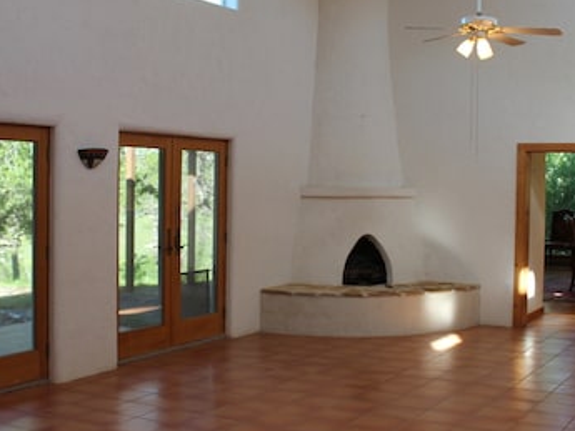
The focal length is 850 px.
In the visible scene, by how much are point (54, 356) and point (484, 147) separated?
505cm

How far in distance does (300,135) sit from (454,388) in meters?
3.58

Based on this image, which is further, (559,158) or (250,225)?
(559,158)

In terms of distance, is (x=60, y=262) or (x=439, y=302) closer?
(x=60, y=262)

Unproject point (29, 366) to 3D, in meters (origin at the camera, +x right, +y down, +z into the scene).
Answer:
(-1.89, 1.11, 6.20)

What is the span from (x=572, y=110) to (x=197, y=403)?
5.04 metres

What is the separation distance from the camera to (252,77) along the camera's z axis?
8260 millimetres

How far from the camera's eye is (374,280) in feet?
29.9

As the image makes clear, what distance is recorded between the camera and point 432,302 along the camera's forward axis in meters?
8.67

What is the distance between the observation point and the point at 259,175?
8.41 metres

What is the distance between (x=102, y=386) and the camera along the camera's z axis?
6.28 metres

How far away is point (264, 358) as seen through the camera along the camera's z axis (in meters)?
7.37

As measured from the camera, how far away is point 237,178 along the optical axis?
812cm

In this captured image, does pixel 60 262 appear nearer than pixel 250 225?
Yes

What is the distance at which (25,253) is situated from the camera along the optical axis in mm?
6131

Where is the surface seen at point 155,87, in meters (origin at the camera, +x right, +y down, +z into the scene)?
(-1.10, -1.08, 7.06)

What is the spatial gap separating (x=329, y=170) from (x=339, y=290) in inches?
52.3

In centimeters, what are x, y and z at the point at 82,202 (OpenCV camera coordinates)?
(-156, -10, 643)

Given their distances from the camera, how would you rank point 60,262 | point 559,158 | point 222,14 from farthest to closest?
point 559,158 → point 222,14 → point 60,262

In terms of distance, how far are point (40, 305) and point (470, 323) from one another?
471cm

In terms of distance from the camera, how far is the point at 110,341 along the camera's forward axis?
677cm

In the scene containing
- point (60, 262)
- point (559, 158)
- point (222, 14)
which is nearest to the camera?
point (60, 262)

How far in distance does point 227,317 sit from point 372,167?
232 cm
